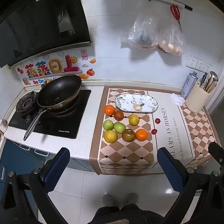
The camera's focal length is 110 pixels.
The z-distance from the camera to the checkered mat near column 126, row 155 is 458 millimeters.
The dark brownish fruit near column 128, row 135 has a depth from the camera of 474 millimeters.
The estimated depth of the reddish-brown fruit near column 118, row 115 from the camera is 561 millimeters.
Checking the spot at column 74, row 116 against the lemon-coloured fruit near column 110, row 136, the one with less depth is the lemon-coloured fruit near column 110, row 136.
The vector from the reddish-brown fruit near column 118, row 115 to the oval plate near column 136, row 103 has a length of 178 millimeters.
